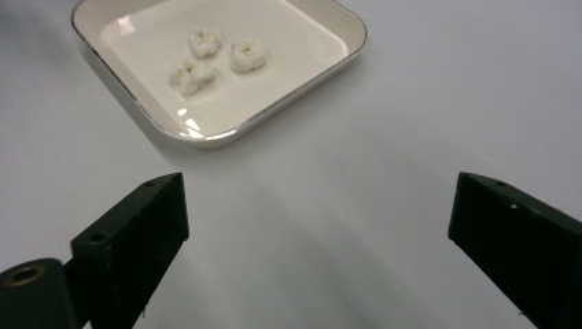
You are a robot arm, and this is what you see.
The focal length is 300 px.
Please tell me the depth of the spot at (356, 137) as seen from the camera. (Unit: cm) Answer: about 17 cm
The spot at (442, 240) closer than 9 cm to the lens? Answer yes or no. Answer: no
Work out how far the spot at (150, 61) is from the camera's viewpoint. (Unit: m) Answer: about 0.19 m
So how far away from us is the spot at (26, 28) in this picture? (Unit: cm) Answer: about 20 cm
